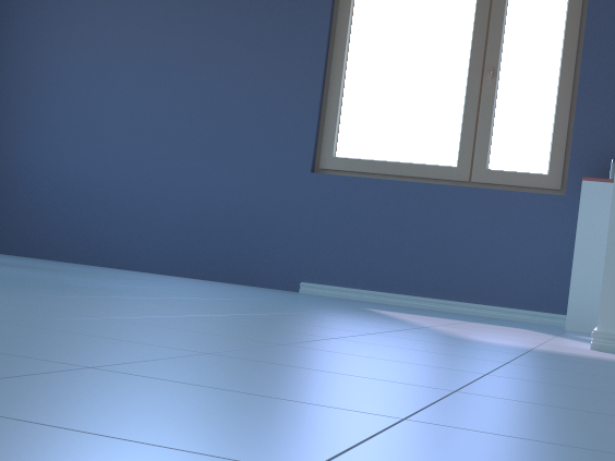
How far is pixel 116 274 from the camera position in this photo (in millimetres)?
5015

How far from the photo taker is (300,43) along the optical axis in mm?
5811

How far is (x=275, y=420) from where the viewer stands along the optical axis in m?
0.94

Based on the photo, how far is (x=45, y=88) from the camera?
6.32 metres

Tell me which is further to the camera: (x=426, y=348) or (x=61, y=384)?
(x=426, y=348)

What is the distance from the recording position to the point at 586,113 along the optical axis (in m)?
5.27

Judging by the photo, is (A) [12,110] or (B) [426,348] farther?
(A) [12,110]

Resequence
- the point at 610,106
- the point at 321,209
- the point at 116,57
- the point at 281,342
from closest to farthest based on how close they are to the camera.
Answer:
the point at 281,342 → the point at 610,106 → the point at 321,209 → the point at 116,57

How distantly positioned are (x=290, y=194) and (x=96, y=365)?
15.0 feet

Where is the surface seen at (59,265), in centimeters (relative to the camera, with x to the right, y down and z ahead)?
(-137, 19, 536)

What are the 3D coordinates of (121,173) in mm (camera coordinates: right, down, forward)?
(-1168, -356, 6109)

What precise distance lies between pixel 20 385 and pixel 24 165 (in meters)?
5.61

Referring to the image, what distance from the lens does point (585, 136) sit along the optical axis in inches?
207

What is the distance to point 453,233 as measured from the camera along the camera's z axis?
545cm

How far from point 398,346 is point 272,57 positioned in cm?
393

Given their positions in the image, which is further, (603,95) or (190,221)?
(190,221)

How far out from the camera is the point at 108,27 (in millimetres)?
6215

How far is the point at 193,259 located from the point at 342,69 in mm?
1463

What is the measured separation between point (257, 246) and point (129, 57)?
1496 mm

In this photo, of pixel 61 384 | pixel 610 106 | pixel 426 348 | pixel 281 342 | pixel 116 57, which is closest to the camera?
pixel 61 384

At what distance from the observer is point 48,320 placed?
1.74 m

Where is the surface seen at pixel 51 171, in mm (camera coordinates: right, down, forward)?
(-1646, -378, 6264)

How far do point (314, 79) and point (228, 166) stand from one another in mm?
741
